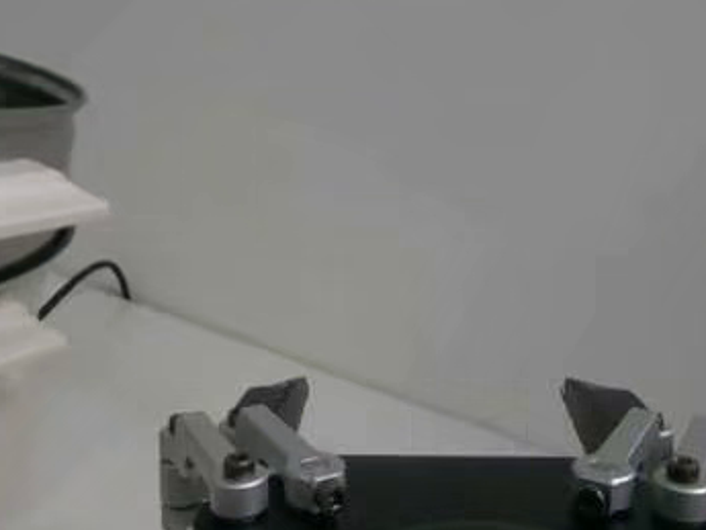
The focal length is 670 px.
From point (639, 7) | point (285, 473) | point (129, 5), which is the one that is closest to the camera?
point (285, 473)

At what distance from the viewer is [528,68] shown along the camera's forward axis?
48.9cm

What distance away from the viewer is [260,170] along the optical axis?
586mm

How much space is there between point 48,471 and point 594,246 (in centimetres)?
39.8

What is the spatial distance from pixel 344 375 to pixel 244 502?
459 mm

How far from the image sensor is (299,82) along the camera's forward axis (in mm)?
559

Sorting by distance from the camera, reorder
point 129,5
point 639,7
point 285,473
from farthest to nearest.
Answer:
point 129,5, point 639,7, point 285,473

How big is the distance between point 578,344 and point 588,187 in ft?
0.411

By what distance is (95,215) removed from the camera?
27.6cm

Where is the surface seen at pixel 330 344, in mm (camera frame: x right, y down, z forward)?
(-19, 70, 598)

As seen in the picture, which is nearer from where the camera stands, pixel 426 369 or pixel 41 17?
pixel 426 369

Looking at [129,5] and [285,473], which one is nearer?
[285,473]

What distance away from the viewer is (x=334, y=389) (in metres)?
0.578

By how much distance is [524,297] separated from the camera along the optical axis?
52.8cm

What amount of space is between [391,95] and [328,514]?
43.3cm

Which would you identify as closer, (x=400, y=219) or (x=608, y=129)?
(x=608, y=129)

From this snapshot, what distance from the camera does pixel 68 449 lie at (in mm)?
439

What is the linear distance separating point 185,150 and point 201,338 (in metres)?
0.169

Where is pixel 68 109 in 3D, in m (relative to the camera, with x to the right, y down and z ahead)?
(-0.128, -0.070, 0.309)

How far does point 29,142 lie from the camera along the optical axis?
0.284 meters

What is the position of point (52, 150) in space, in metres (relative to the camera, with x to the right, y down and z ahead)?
(-0.133, -0.051, 0.306)

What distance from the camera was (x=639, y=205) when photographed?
1.581 feet

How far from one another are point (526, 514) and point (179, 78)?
0.538 m
